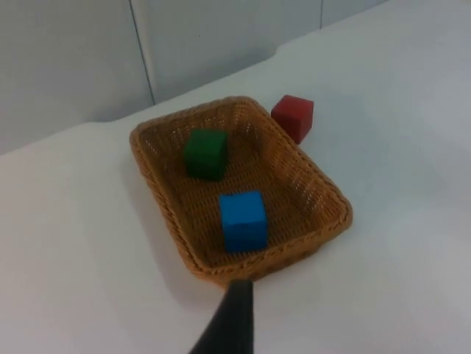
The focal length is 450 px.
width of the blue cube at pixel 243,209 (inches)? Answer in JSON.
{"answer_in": 1.9}
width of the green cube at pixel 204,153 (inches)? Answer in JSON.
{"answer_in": 2.4}
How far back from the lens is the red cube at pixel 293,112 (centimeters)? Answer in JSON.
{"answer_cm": 66.8}
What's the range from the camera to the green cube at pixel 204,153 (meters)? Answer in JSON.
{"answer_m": 0.592}
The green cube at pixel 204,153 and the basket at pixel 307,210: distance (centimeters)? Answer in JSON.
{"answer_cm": 15.3}
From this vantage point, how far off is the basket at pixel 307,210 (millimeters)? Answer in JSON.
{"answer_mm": 565}
